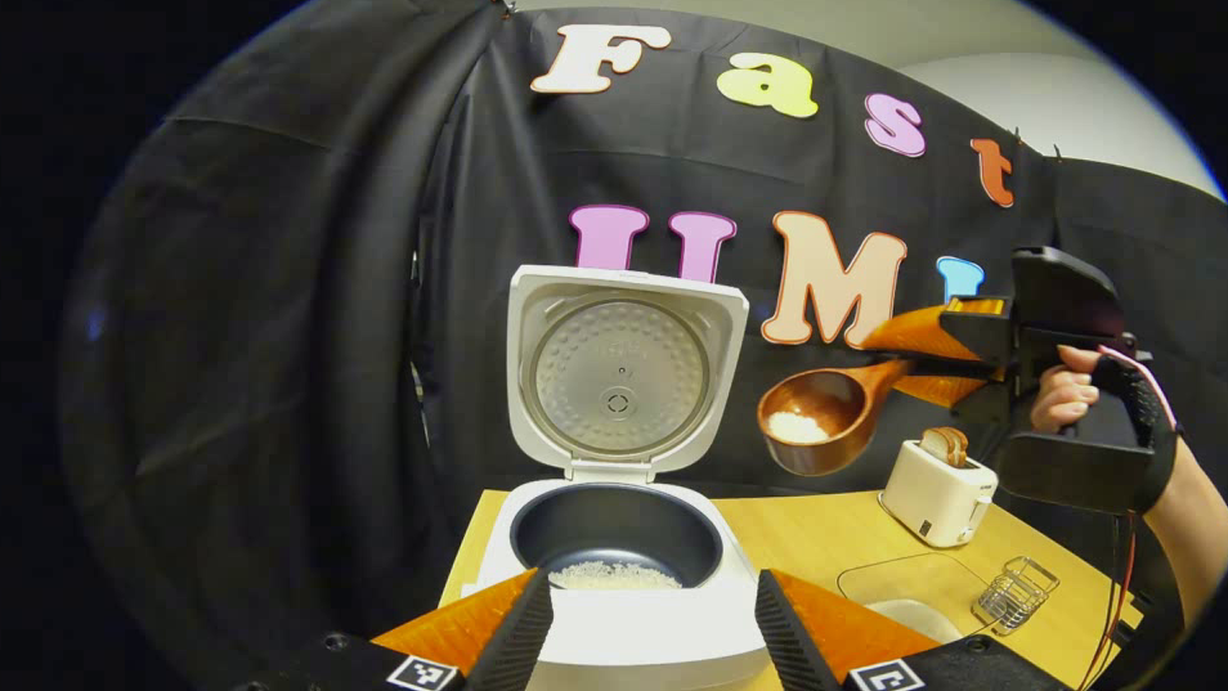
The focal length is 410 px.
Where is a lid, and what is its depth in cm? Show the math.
Position in the image: (623, 336)
Edge pixels: (507, 367), (729, 385)
Span in the image = √((729 - 507)² + (385 - 367)²) = 223 px
Actual span ≈ 22.5 cm
Distance from the camera = focal length × actual span / span in the image = 410 × 22.5 / 223 = 41.4 cm
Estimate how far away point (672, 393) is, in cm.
42.5
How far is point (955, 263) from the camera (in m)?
0.724
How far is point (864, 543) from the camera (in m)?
0.602
